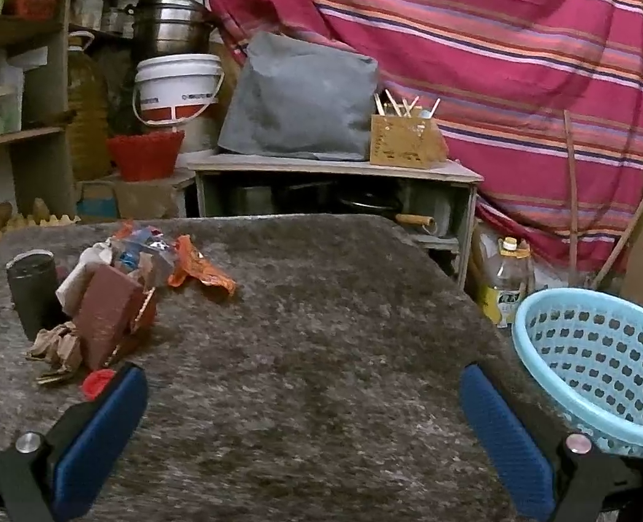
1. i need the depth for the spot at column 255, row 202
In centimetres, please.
108
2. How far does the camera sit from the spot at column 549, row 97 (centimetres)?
114
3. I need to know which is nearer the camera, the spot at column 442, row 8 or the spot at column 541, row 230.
spot at column 442, row 8
